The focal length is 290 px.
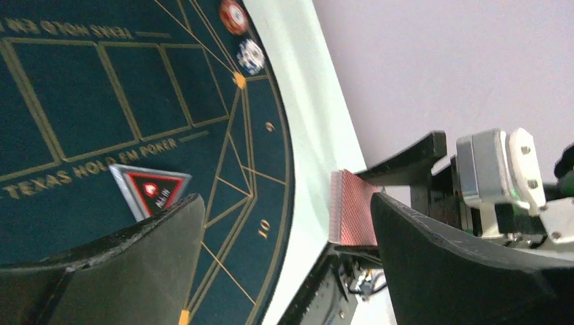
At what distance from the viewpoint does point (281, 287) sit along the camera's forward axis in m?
0.392

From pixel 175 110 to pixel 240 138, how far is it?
0.312 feet

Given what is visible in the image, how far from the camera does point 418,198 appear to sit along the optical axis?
28.2cm

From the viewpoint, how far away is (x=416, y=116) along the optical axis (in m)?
0.732

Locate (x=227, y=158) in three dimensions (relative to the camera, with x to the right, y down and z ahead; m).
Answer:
(-0.073, -0.005, 0.349)

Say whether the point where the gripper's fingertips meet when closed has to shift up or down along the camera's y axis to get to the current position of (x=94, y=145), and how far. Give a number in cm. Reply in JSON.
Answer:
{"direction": "up", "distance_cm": 3.2}

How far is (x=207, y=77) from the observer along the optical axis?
0.346 meters

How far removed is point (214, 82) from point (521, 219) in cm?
32.1

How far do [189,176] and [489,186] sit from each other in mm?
246

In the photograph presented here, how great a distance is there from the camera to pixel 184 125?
30.5 cm

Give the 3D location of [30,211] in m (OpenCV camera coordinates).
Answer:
(-0.170, 0.032, 0.189)

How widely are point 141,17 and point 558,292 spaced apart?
13.64 inches

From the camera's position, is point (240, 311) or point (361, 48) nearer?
point (240, 311)

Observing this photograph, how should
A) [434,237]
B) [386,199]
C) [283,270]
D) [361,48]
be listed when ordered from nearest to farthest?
[434,237] → [386,199] → [283,270] → [361,48]

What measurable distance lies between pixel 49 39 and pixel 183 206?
20.0 centimetres

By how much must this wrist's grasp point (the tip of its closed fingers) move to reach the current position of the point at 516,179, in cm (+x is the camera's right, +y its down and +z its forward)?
(12.4, -0.9, 0.4)

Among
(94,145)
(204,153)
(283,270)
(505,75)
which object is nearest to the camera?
(94,145)

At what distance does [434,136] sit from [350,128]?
0.505 metres

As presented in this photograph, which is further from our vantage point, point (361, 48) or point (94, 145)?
point (361, 48)

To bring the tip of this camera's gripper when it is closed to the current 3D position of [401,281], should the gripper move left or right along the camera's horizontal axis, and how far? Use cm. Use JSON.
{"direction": "right", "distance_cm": 4.5}

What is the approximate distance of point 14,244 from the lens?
0.591ft

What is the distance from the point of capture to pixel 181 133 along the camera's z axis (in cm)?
30.0

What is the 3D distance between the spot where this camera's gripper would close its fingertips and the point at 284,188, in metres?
0.283

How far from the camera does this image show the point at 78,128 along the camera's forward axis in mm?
221

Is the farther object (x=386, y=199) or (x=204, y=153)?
(x=204, y=153)

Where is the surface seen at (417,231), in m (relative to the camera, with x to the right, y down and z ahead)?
(0.042, 0.022, 0.094)

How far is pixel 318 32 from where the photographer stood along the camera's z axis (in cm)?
66.8
